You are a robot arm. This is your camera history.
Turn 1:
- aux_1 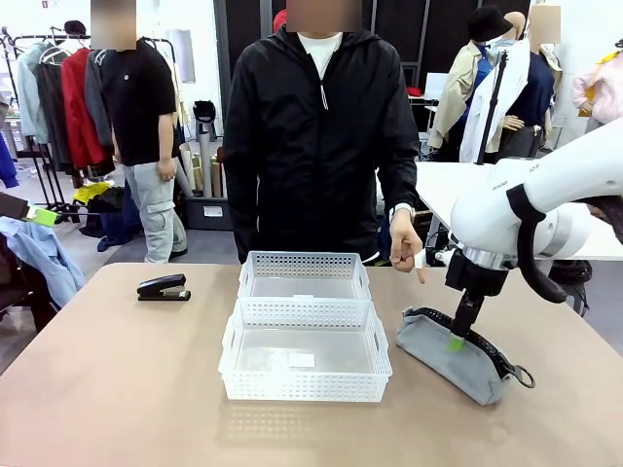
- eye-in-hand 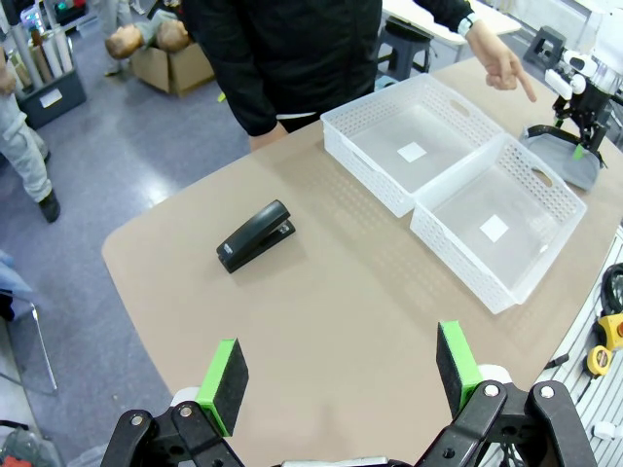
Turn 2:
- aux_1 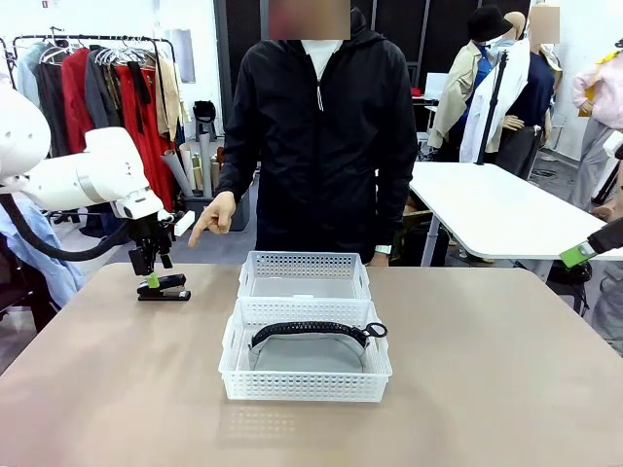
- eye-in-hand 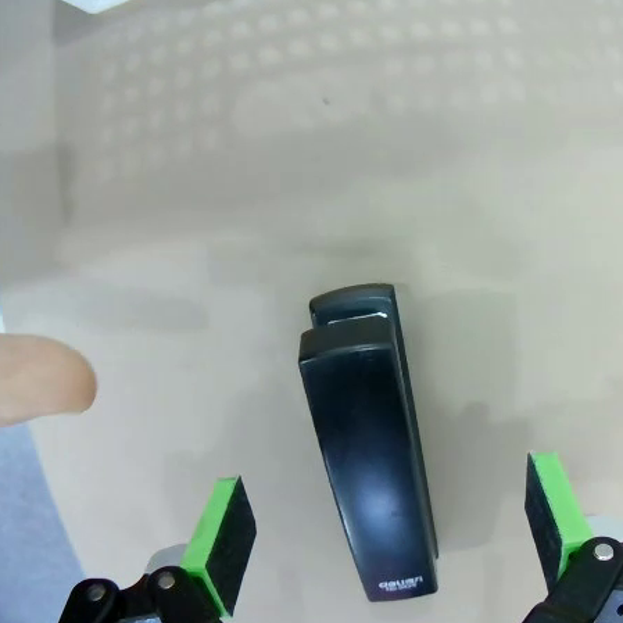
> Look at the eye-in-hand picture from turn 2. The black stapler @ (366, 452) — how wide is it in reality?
About 0.029 metres.
